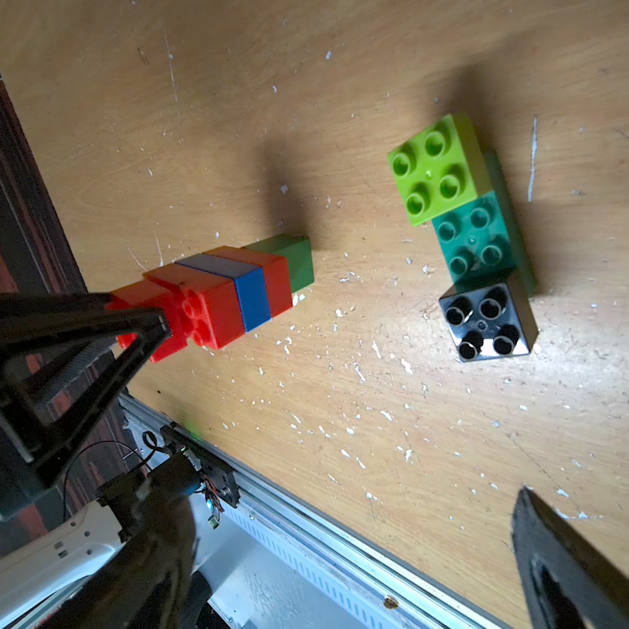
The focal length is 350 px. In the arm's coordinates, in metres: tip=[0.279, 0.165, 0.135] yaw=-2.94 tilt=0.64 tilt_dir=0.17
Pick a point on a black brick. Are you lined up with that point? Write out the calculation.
Black brick: at (487, 321)
Spot straight below the gripper: (466, 360)
Error right in the image ≈ 0.005 m
Error up in the image ≈ 0.019 m
Image right, in the arm's axes = (cos(yaw), sin(yaw)) = (cos(-2.94), sin(-2.94)) = (-0.980, -0.200)
Image up, in the arm's axes = (-sin(yaw), cos(yaw)) = (0.200, -0.980)
Move = error right · image right + error up · image up = 0.005 · (-0.980, -0.200) + 0.019 · (0.200, -0.980) = (-0.001, -0.020) m
Goal = tip + move = (0.279, 0.165) + (-0.001, -0.020) = (0.278, 0.145) m
Distance to move = √((-0.001)² + (-0.020)²) = 0.02002 m
Lined up (within 0.02 m)? 0.02002 ≥ 0.02, so no
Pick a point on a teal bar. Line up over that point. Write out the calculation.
Teal bar: at (476, 240)
Spot straight below the gripper: (466, 360)
Error right in the image ≈ -0.010 m, ignoring height (the point only appears right of the landing spot because of the viewpoint)
Error up in the image ≈ 0.046 m
Image right, in the arm's axes = (cos(yaw), sin(yaw)) = (cos(-2.94), sin(-2.94)) = (-0.980, -0.200)
Image up, in the arm's axes = (-sin(yaw), cos(yaw)) = (0.200, -0.980)
Move = error right · image right + error up · image up = -0.010 · (-0.980, -0.200) + 0.046 · (0.200, -0.980) = (0.019, -0.043) m
Goal = tip + move = (0.279, 0.165) + (0.019, -0.043) = (0.298, 0.122) m
Distance to move = √(0.019² + (-0.043)²) = 0.047 m
Lined up already (within 0.02 m)? 0.047 ≥ 0.02, so no
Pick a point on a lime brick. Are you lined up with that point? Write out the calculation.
Lime brick: at (434, 169)
Spot straight below the gripper: (466, 360)
Error right in the image ≈ -0.026 m
Error up in the image ≈ 0.075 m
Image right, in the arm's axes = (cos(yaw), sin(yaw)) = (cos(-2.94), sin(-2.94)) = (-0.980, -0.200)
Image up, in the arm's axes = (-sin(yaw), cos(yaw)) = (0.200, -0.980)
Move = error right · image right + error up · image up = -0.026 · (-0.980, -0.200) + 0.075 · (0.200, -0.980) = (0.040, -0.068) m
Goal = tip + move = (0.279, 0.165) + (0.040, -0.068) = (0.319, 0.097) m
Distance to move = √(0.040² + (-0.068)²) = 0.079 m
Lined up (within 0.02 m)? 0.079 ≥ 0.02, so no
